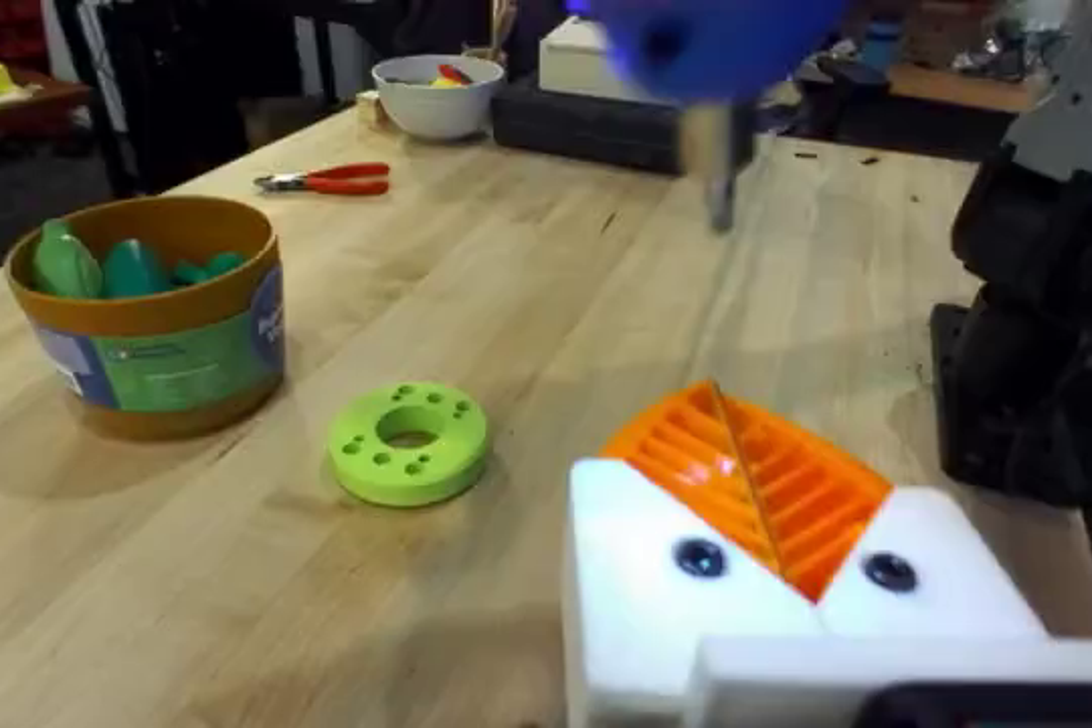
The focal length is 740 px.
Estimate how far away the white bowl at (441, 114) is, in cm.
82.8
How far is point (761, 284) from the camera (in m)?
0.599
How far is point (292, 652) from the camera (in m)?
0.317
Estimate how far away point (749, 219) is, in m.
0.705
